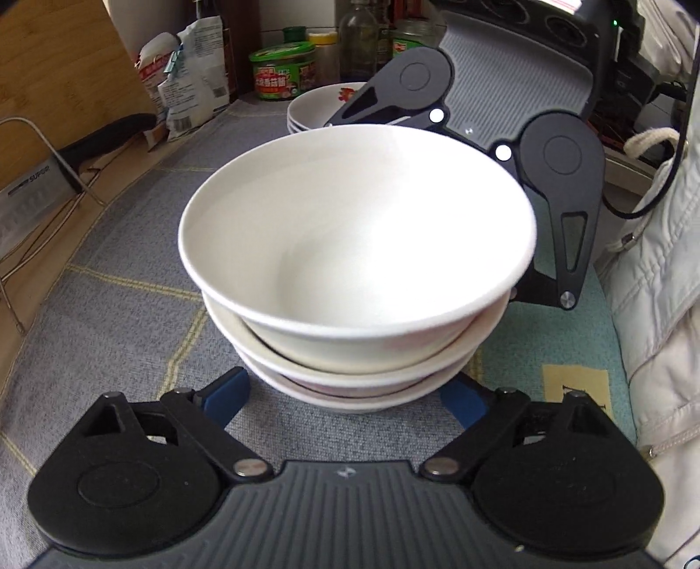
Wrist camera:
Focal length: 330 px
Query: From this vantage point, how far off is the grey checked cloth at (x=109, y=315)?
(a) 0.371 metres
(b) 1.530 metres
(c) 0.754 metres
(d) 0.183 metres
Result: (d)
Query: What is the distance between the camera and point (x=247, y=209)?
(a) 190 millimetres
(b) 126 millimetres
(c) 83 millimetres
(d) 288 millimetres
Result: (b)
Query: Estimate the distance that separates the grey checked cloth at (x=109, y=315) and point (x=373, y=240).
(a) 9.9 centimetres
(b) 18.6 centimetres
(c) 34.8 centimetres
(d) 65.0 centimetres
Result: (b)
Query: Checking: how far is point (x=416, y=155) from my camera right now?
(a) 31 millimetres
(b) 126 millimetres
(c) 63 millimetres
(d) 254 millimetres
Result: (b)
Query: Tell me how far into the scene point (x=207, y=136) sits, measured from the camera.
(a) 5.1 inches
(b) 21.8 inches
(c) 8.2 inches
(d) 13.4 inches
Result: (d)
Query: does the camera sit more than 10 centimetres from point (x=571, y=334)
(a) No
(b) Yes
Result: (b)
